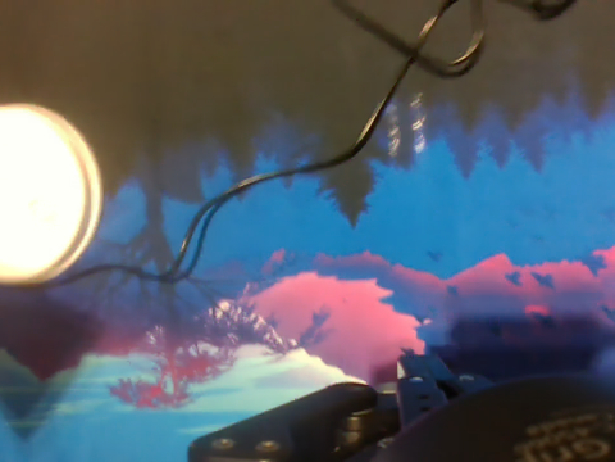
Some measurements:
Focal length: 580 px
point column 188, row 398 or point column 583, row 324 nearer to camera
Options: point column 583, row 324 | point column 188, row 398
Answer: point column 583, row 324
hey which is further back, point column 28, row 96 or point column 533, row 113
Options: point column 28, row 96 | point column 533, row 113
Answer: point column 28, row 96
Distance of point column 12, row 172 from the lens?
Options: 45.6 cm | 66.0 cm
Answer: 45.6 cm
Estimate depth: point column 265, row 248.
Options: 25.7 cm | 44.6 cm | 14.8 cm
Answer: 44.6 cm
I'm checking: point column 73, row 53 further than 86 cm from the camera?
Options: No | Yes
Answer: No
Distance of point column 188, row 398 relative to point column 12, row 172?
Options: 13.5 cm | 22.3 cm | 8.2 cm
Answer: 22.3 cm
